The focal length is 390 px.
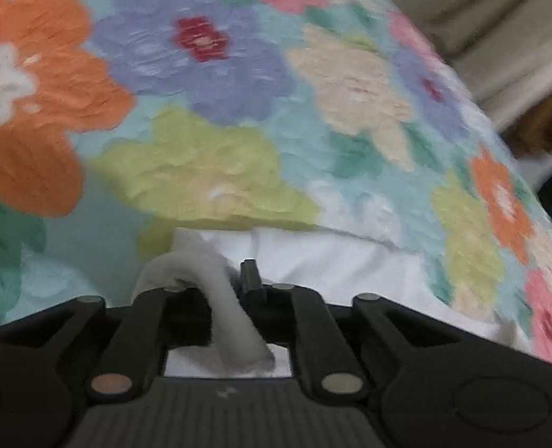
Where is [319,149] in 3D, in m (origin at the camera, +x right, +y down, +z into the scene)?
(0.031, -0.053, 0.279)

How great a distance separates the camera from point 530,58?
2.116 feet

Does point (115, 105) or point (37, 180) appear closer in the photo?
point (37, 180)

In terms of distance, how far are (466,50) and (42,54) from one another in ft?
3.007

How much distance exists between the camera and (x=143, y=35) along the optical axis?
22.6 centimetres

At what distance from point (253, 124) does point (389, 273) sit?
0.134 m

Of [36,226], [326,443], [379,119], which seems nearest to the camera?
[326,443]

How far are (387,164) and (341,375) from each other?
27.9cm

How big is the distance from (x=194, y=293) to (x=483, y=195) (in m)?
0.432

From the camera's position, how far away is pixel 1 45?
6.31 inches

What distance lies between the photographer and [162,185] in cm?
19.3

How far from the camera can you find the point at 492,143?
55.0cm

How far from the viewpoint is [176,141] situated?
0.684ft

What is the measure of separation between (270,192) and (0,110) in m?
0.157

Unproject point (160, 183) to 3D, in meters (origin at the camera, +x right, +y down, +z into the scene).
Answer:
(-0.058, -0.020, 0.192)

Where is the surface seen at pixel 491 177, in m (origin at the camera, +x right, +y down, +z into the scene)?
(0.295, -0.055, 0.479)

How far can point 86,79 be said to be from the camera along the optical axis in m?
0.189

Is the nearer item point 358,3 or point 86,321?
point 86,321

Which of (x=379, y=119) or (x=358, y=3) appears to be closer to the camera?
(x=379, y=119)

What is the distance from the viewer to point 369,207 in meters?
0.285

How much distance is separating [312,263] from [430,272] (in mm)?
136

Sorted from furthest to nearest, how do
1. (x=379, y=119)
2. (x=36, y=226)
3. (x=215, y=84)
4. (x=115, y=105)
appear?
(x=379, y=119), (x=215, y=84), (x=115, y=105), (x=36, y=226)

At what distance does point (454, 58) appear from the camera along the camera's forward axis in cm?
82.8
